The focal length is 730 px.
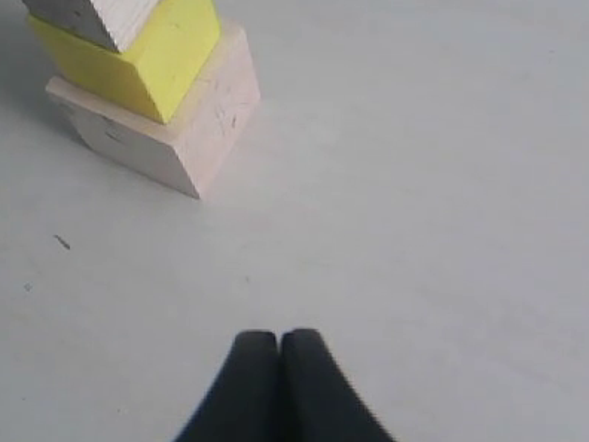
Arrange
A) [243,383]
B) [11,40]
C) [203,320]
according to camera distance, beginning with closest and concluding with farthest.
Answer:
1. [243,383]
2. [203,320]
3. [11,40]

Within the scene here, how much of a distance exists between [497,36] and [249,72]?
0.527 ft

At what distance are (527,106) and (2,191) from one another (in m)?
0.326

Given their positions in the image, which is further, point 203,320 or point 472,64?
point 472,64

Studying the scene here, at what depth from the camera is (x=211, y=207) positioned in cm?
43.7

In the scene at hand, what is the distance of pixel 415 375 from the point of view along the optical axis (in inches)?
15.51

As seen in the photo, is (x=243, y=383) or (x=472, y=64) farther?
(x=472, y=64)

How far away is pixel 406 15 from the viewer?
1.546 feet

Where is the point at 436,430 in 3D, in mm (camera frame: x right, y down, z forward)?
(72, 106, 384)

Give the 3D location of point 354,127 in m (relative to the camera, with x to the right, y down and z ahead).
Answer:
(0.037, -0.057, 0.447)

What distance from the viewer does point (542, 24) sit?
0.460 meters

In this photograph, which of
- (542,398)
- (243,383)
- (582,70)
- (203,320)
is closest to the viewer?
(243,383)

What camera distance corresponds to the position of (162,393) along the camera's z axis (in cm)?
40.3

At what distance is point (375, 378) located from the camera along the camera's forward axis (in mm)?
395

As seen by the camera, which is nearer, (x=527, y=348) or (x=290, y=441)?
(x=290, y=441)

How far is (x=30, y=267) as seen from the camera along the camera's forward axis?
1.428 ft

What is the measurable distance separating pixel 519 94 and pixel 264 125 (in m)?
0.156

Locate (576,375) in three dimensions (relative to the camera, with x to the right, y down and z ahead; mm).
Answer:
(144, 79, 387)

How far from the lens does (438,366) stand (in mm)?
395

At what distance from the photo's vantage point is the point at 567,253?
409 millimetres

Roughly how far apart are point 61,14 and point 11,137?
0.184m

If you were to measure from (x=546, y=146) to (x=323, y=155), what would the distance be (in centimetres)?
12.9

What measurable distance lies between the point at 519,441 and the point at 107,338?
8.86 inches
